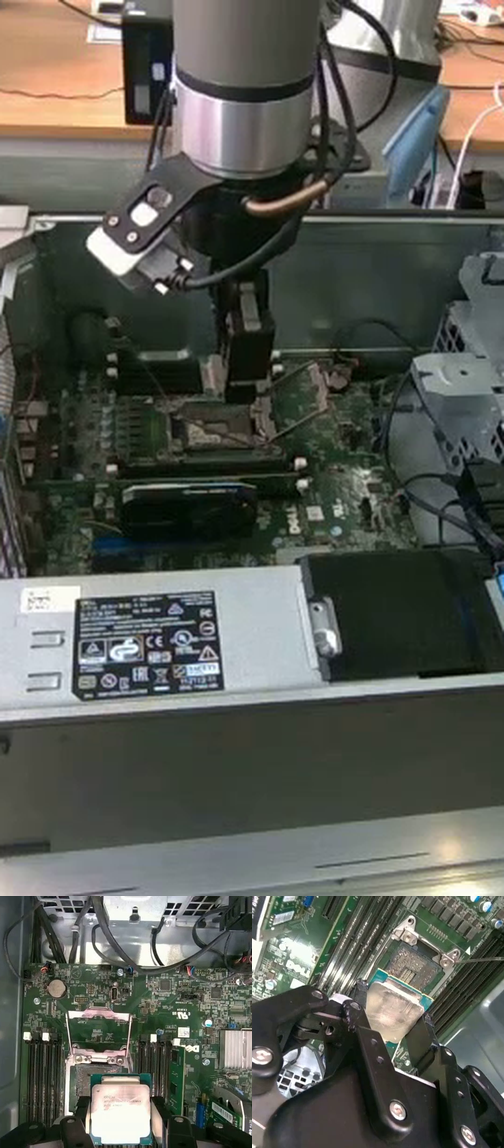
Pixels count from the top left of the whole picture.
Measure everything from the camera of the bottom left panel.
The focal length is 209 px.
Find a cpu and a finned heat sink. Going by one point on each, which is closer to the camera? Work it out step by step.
Cpu: at (120, 1110), depth ≈ 15.0 cm
Finned heat sink: at (241, 1049), depth ≈ 22.1 cm
Depths: 15.0 < 22.1
Answer: cpu
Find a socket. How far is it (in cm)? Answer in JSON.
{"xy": [80, 1080], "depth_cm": 23.2}
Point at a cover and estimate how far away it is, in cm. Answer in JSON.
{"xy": [98, 1014], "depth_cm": 23.6}
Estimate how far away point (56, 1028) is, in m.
0.238
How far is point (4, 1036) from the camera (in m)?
0.206
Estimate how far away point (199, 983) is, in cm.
23.6
